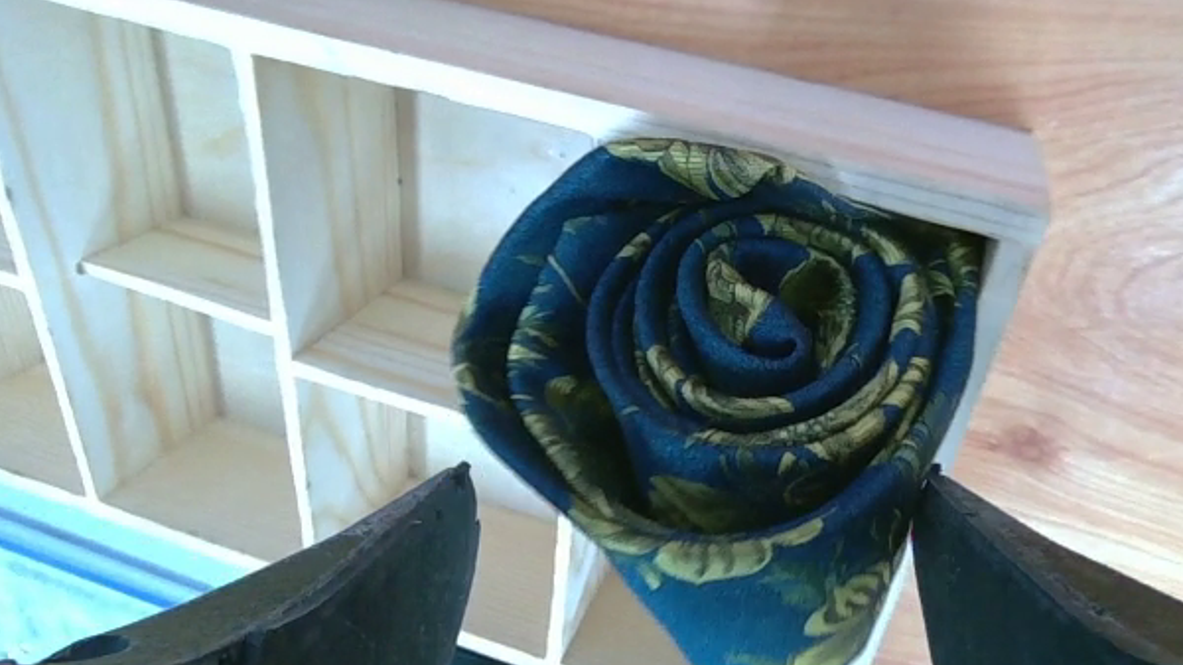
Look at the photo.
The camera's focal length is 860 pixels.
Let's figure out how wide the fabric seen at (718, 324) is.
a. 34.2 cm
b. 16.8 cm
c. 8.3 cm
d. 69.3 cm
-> c
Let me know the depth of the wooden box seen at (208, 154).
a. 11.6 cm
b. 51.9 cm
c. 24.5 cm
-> c
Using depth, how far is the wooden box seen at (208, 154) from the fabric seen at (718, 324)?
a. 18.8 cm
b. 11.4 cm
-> a
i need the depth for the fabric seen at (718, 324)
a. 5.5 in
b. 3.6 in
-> a
